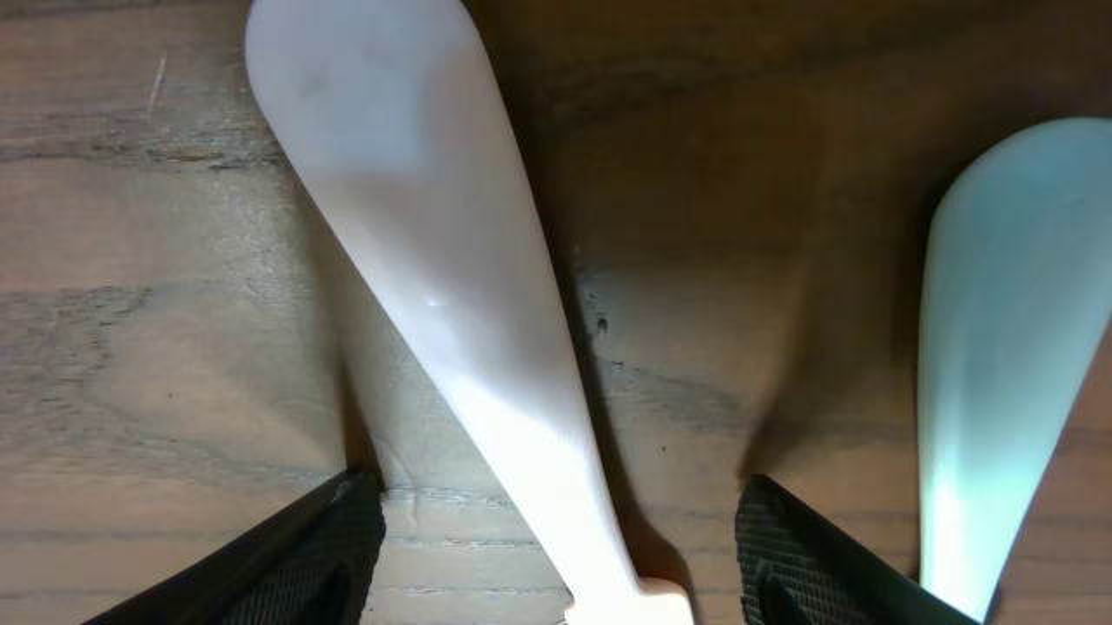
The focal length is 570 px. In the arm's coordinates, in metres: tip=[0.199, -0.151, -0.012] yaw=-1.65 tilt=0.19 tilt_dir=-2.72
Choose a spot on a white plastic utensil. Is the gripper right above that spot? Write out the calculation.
White plastic utensil: pixel (1017, 289)
Where the gripper would land: (549, 516)
Gap right in the picture ≈ 0.055 m
Gap up in the picture ≈ 0.047 m
Picture right, in the arm's axes = (cos(yaw), sin(yaw)) = (cos(-1.65), sin(-1.65)) = (-0.079, -0.997)
Picture up, in the arm's axes = (-sin(yaw), cos(yaw)) = (0.997, -0.079)
Move = gap right × picture right + gap up × picture up = 0.055 × (-0.079, -0.997) + 0.047 × (0.997, -0.079) = (0.043, -0.059) m
Target = tip + move = (0.199, -0.151) + (0.043, -0.059) = (0.242, -0.210) m
Length of the move = √(0.043² + (-0.059)²) = 0.073 m
Lined up (within 0.02 m)? 0.073 ≥ 0.02, so no
